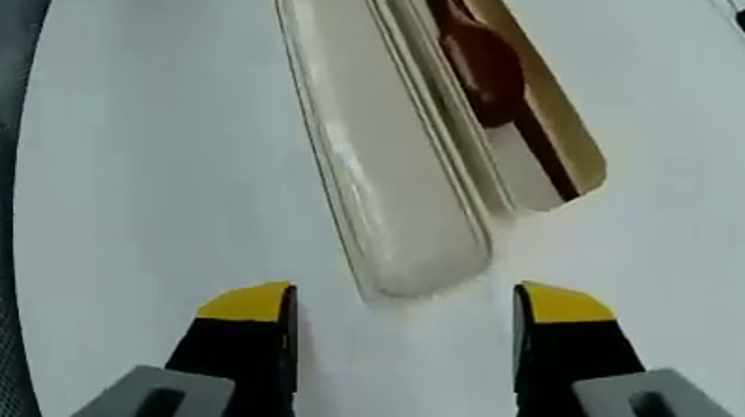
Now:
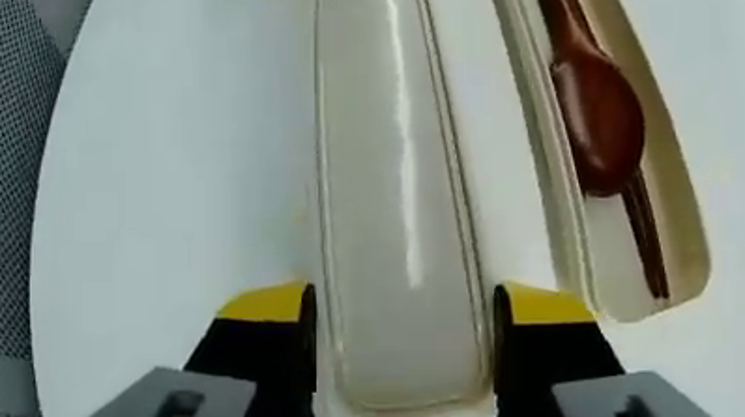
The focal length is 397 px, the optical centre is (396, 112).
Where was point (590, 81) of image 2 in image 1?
[472, 45]
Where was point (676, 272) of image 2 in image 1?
[576, 173]
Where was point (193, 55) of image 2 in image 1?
[142, 76]
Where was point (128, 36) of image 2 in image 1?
[76, 70]
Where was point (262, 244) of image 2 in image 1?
[233, 215]
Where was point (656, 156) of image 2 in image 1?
[537, 90]
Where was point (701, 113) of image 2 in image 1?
[574, 59]
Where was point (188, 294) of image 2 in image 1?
[175, 275]
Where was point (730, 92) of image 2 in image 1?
[601, 41]
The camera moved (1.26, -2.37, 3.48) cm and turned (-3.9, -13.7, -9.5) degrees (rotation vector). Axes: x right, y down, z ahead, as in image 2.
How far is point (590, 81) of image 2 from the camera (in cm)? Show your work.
In image 1: (472, 45)
Lens distortion: too large to triangulate
Depth by eye ≈ 13.6 cm
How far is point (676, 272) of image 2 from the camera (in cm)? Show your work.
In image 1: (576, 173)
Lens distortion: too large to triangulate
Depth by eye ≈ 10.6 cm
